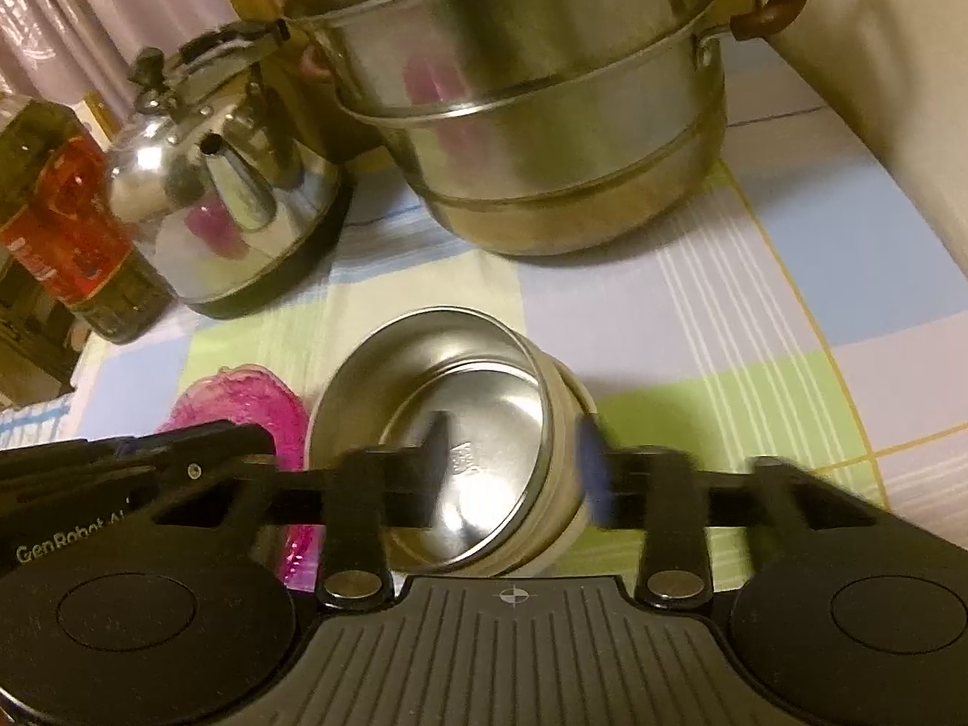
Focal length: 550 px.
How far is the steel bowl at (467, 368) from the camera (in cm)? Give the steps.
Physical span ≈ 10.2 cm
Edge pixels: (366, 340), (545, 546)
Apparent span = sqrt((545 - 366)^2 + (546 - 340)^2) = 273 px
Distance = focal length * physical span / apparent span = 550 * 10.2 / 273 = 20.5 cm
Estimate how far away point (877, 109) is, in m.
0.340
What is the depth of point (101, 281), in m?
0.464
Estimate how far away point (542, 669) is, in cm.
4.5
